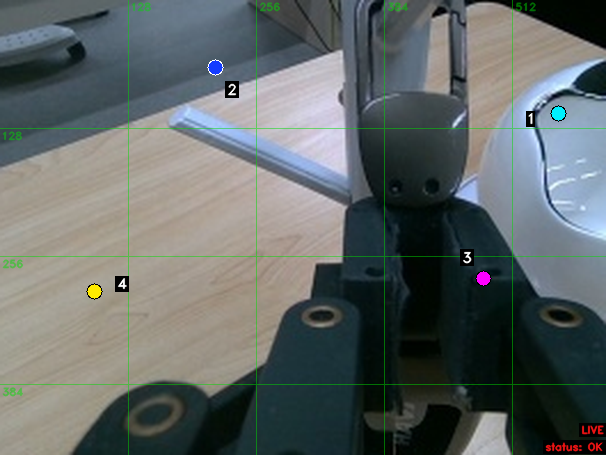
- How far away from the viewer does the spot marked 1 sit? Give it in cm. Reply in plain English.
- Maybe 23.6 cm.
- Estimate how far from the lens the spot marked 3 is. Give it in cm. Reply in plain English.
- 7.6 cm or so.
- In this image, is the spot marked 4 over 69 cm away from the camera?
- no
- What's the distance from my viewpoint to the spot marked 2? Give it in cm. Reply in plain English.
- About 168.5 cm.
